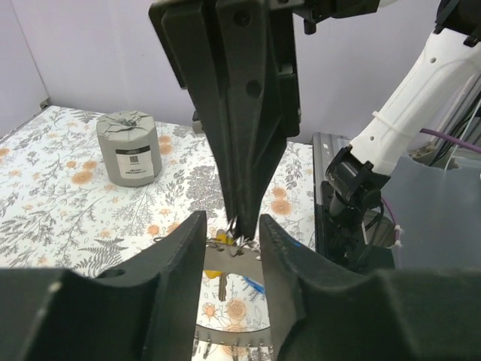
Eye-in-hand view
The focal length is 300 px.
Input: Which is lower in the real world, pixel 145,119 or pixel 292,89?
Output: pixel 145,119
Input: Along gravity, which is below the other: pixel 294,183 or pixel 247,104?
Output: pixel 294,183
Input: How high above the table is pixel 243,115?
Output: 33.7 cm
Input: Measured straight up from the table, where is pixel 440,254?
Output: 0.0 cm
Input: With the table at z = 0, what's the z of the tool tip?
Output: 30.1 cm
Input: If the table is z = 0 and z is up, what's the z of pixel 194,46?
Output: 36.5 cm
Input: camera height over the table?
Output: 41.5 cm
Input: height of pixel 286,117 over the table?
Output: 31.9 cm
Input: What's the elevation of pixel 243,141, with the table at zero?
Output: 32.6 cm
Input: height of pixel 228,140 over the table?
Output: 32.5 cm
